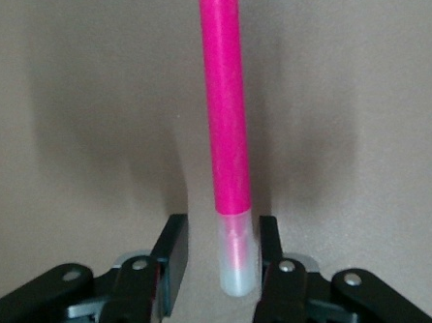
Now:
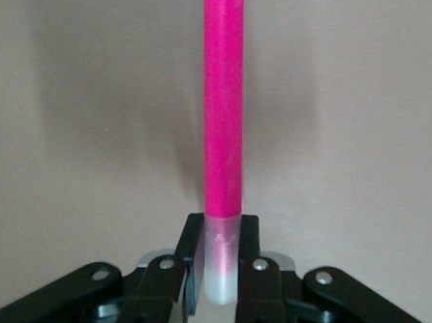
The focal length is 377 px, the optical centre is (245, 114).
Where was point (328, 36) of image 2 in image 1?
out of view
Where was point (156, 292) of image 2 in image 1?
on the gripper
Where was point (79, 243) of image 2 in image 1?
[141, 244]
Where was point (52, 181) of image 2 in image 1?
[113, 173]
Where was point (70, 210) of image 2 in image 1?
[131, 207]
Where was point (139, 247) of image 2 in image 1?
[208, 252]
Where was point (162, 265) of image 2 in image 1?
on the gripper
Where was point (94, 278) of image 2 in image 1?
on the gripper
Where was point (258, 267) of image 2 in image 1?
on the gripper
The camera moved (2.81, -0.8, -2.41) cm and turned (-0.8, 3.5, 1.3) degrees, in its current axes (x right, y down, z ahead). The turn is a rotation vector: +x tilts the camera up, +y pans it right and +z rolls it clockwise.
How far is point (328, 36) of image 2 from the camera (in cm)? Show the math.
In image 1: out of view, so can't triangulate
Estimated depth ≈ 18.0 cm
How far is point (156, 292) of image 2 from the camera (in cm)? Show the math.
In image 1: it moves with the camera, so can't triangulate
Estimated depth ≈ 10.4 cm
